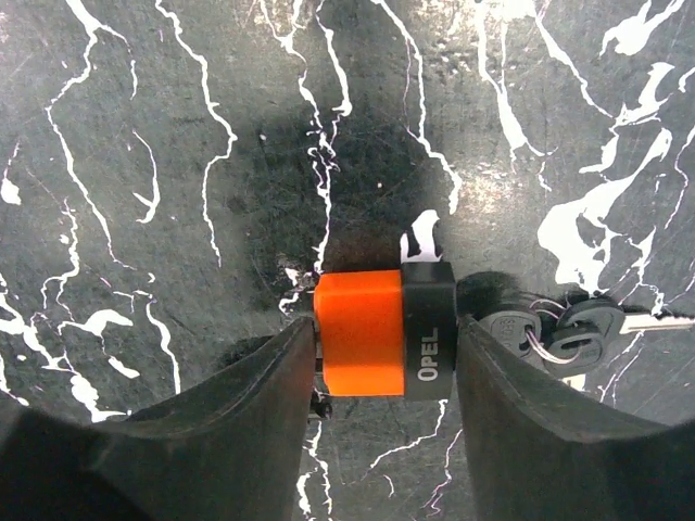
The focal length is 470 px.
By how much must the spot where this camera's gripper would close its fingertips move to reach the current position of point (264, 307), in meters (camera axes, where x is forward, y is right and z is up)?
(0.013, -0.033, 0.003)

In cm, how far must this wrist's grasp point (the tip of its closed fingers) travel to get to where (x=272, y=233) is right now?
4.0

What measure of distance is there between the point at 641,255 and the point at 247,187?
13.1cm

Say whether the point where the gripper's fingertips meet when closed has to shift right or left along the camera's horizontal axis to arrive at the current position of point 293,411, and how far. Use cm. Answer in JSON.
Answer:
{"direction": "left", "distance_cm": 1.8}

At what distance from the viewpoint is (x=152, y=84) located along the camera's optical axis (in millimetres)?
130

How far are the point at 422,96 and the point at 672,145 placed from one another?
0.079 metres

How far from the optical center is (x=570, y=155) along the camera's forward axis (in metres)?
0.136

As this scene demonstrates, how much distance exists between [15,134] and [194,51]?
0.056 metres

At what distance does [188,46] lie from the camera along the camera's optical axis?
0.125 metres

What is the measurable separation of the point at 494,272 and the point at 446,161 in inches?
1.69

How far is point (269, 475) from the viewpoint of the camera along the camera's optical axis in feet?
0.301

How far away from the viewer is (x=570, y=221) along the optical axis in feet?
0.479

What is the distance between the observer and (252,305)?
0.162m

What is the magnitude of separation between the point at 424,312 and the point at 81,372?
0.126m

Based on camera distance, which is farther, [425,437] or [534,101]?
[425,437]

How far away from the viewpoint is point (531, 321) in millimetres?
155

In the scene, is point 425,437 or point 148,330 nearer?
point 148,330

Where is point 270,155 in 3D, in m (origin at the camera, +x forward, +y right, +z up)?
(0.138, -0.022, 0.030)

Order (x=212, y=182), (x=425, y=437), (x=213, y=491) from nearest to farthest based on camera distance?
1. (x=213, y=491)
2. (x=212, y=182)
3. (x=425, y=437)

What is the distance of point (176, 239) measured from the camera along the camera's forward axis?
0.151 m

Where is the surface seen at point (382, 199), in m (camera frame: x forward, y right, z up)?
(0.144, 0.011, 0.019)

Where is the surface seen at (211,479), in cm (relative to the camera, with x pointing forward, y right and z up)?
(6.3, -1.8, -2.9)

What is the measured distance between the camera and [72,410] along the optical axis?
18.5 centimetres

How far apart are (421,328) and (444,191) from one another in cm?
4.2

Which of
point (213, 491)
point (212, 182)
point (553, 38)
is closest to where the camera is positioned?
point (213, 491)

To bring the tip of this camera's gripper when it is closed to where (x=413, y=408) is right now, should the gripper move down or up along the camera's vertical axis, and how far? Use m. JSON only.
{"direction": "down", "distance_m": 0.040}

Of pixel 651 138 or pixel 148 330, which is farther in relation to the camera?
pixel 148 330
